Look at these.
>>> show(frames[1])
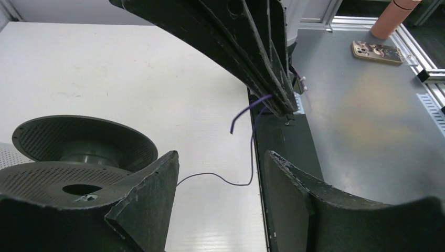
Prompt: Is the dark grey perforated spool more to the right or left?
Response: left

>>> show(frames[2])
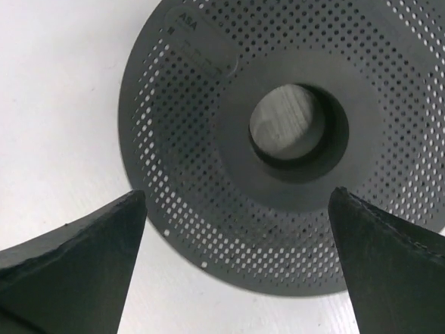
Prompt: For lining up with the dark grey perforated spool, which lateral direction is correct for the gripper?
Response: right

